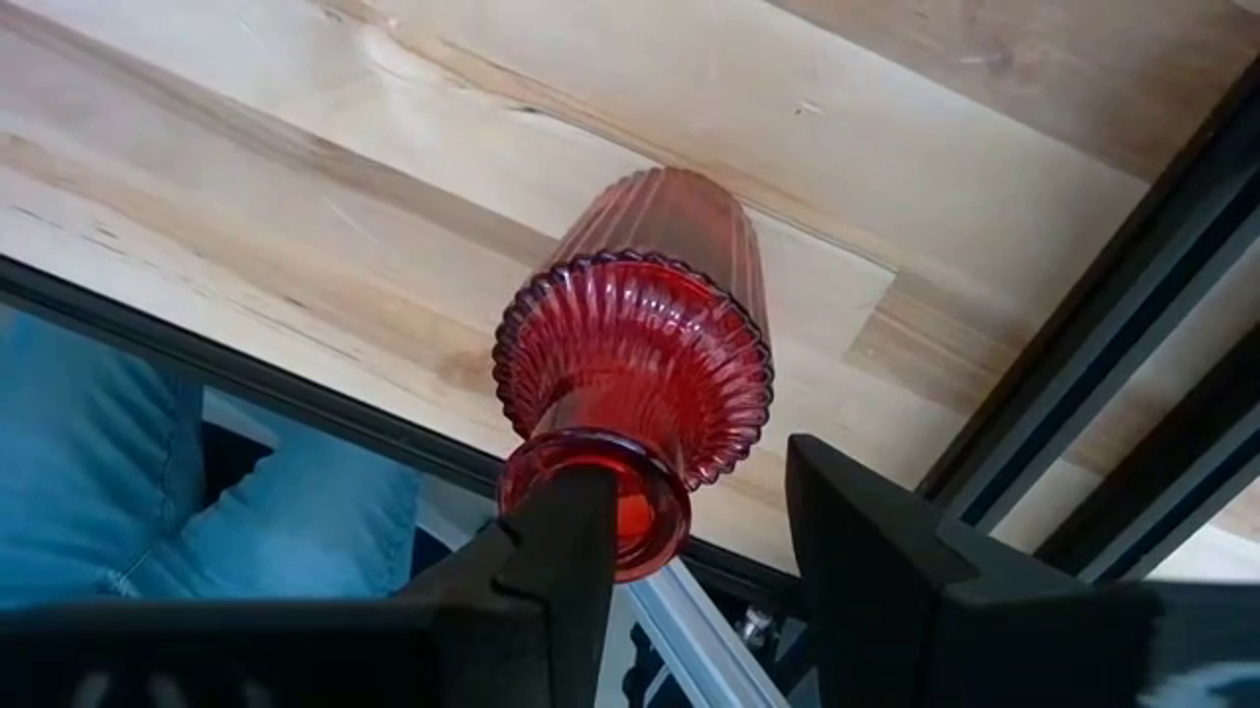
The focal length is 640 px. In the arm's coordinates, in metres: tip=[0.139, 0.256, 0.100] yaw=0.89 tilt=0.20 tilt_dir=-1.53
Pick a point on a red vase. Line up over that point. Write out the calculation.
Red vase: pixel (632, 351)
Where the gripper would land: (707, 427)
Gap right in the picture: about -0.015 m
Gap up in the picture: about 0.010 m
Picture right, in the arm's axes = (cos(yaw), sin(yaw)) = (cos(0.89), sin(0.89)) = (0.629, 0.777)
Picture up, in the arm's axes = (-sin(yaw), cos(yaw)) = (-0.777, 0.629)
Move = gap right * picture right + gap up * picture up = -0.015 * (0.629, 0.777) + 0.010 * (-0.777, 0.629) = (-0.017, -0.005) m
New position = tip + move = (0.139, 0.256) + (-0.017, -0.005) = (0.122, 0.251) m
Length of the move = sqrt((-0.017)^2 + (-0.005)^2) = 0.018 m
Lined up already (within 0.02 m)? 0.018 < 0.02, so yes
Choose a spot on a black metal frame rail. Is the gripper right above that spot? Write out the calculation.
Black metal frame rail: pixel (1188, 233)
Where the gripper would land: (707, 427)
Gap right in the picture: about 0.125 m
Gap up in the picture: about 0.015 m
Picture right, in the arm's axes = (cos(yaw), sin(yaw)) = (cos(0.89), sin(0.89)) = (0.629, 0.777)
Picture up, in the arm's axes = (-sin(yaw), cos(yaw)) = (-0.777, 0.629)
Move = gap right * picture right + gap up * picture up = 0.125 * (0.629, 0.777) + 0.015 * (-0.777, 0.629) = (0.067, 0.107) m
New position = tip + move = (0.139, 0.256) + (0.067, 0.107) = (0.206, 0.363) m
Length of the move = sqrt(0.067^2 + 0.107^2) = 0.126 m
Lined up (within 0.02 m)? 0.126 >= 0.02, so no
